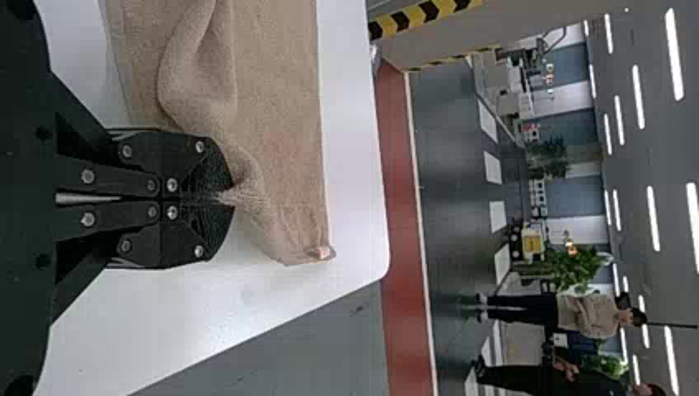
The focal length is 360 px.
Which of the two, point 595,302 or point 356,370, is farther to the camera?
point 595,302

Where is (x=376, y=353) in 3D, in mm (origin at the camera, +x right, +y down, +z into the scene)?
(135, 980, 2221)

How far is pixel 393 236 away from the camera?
261.1 cm

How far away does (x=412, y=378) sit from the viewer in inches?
105.38

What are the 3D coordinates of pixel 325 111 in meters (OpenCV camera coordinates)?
(-0.040, -0.116, 0.491)

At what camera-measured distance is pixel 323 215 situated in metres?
0.449

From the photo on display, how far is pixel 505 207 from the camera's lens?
26.840ft

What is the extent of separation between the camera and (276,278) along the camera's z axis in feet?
1.233

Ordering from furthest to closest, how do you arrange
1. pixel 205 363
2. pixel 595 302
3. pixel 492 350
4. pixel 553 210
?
pixel 553 210
pixel 492 350
pixel 595 302
pixel 205 363

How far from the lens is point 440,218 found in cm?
372.9

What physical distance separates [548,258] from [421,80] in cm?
657.4

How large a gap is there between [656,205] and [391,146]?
6575 mm

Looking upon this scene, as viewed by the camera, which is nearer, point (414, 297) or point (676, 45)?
point (414, 297)

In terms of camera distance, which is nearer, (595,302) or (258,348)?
(258,348)

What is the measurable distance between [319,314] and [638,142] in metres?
8.413

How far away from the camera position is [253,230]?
353mm

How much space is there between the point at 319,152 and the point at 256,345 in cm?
118.7

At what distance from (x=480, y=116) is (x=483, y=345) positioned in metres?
3.901

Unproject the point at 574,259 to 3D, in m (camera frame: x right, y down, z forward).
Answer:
(4.878, 1.411, 7.896)

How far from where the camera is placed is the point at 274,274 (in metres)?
0.374

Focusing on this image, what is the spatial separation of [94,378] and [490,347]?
19.126 feet

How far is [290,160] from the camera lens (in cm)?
40.6

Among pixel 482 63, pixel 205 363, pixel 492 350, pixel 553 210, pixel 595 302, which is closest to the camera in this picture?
pixel 205 363
